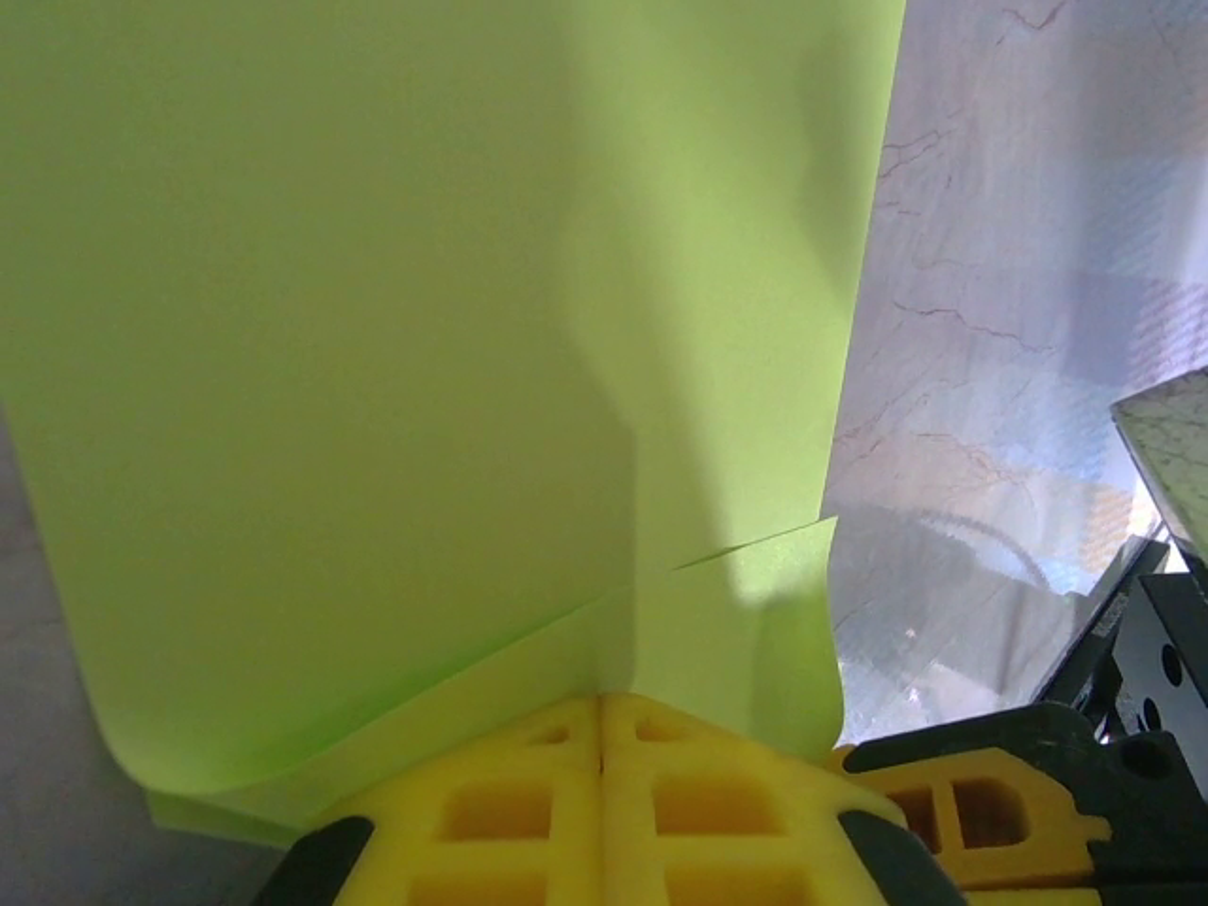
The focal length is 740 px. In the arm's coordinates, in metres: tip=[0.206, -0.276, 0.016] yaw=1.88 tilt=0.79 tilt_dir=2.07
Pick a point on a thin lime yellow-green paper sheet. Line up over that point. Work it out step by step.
Thin lime yellow-green paper sheet: at (425, 325)
Going straight down, the gripper lands at: (588, 728)
Error right in the image ≈ -0.021 m
Error up in the image ≈ 0.054 m
Image right, in the arm's axes = (cos(yaw), sin(yaw)) = (cos(1.88), sin(1.88)) = (-0.304, 0.953)
Image up, in the arm's axes = (-sin(yaw), cos(yaw)) = (-0.953, -0.304)
Move = error right × image right + error up × image up = -0.021 × (-0.304, 0.953) + 0.054 × (-0.953, -0.304) = (-0.045, -0.036) m
Goal = tip + move = (0.206, -0.276) + (-0.045, -0.036) = (0.161, -0.312) m
Distance to move = √((-0.045)² + (-0.036)²) = 0.058 m
Lined up to begin with (within 0.02 m)? 0.058 ≥ 0.02, so no
